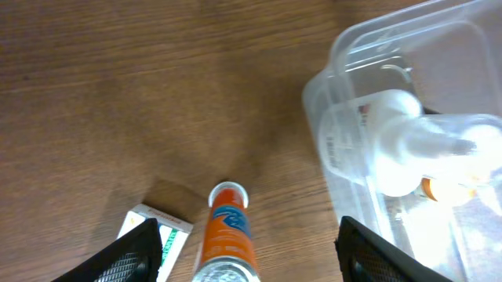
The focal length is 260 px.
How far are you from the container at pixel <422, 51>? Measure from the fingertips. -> ~256 mm
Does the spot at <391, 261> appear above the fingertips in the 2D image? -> no
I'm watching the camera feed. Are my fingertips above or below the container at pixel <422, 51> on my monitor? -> below
